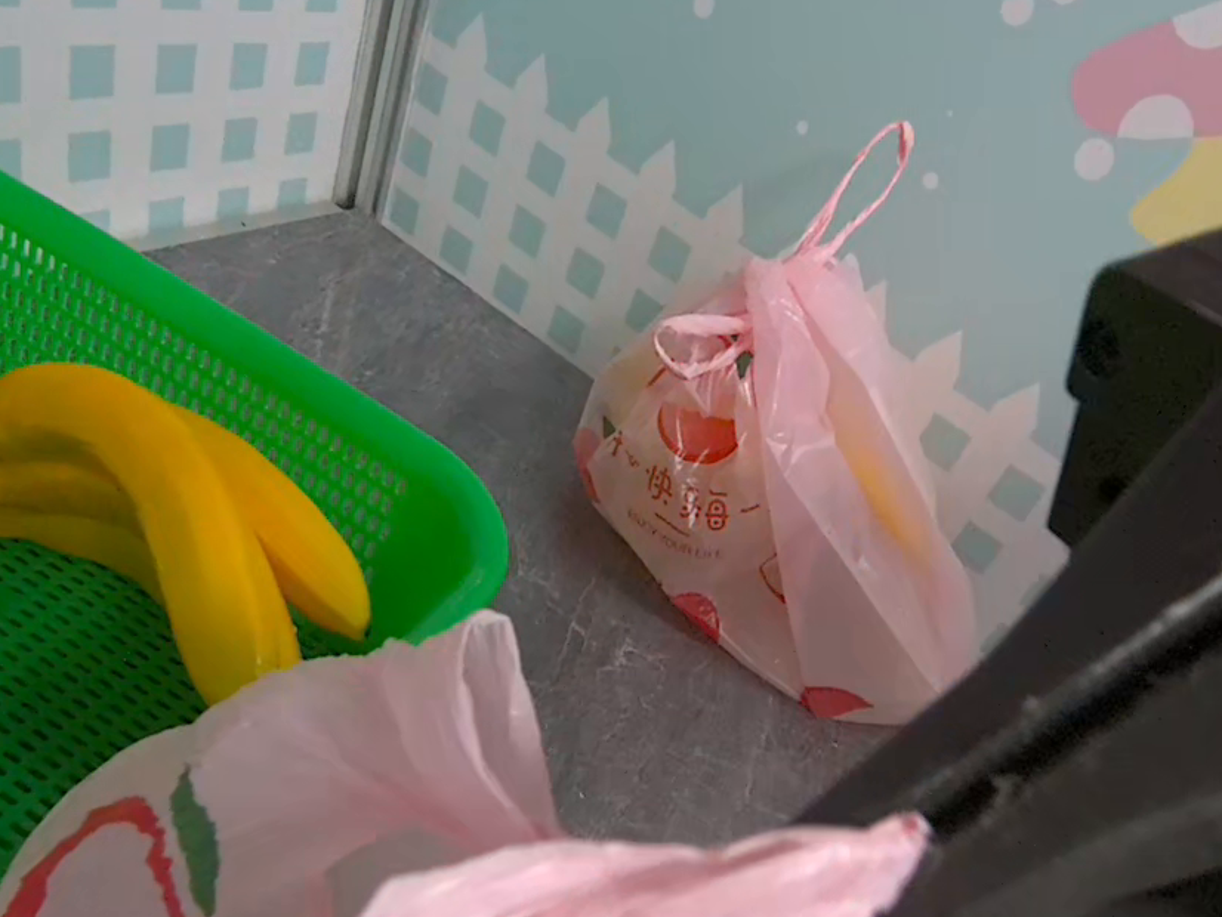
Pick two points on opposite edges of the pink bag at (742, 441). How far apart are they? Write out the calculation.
True size ≈ 19.2 cm
Edge pixels: (575, 462), (903, 422)
Size in the image = √((903 − 575)² + (462 − 422)²) = 330 px
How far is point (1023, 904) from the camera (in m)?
0.090
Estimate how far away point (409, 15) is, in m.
0.771
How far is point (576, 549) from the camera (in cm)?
60.5
